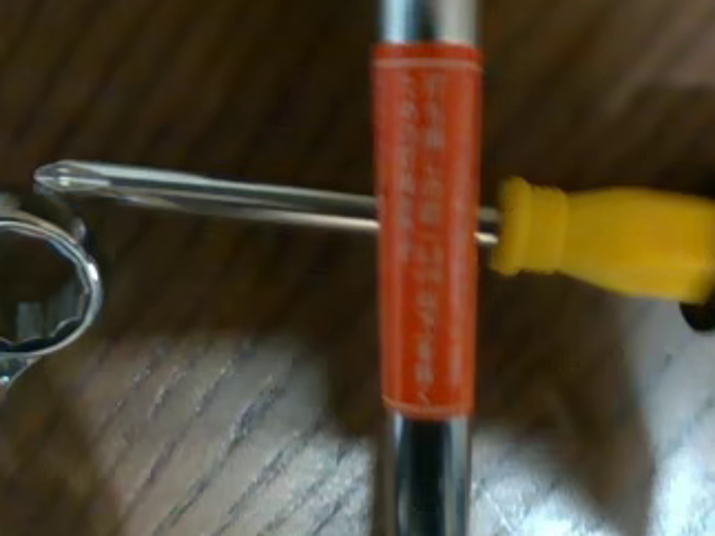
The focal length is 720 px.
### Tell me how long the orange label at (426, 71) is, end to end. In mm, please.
37 millimetres

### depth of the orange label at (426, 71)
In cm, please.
6.7 centimetres

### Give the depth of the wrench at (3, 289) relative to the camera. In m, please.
0.081 metres

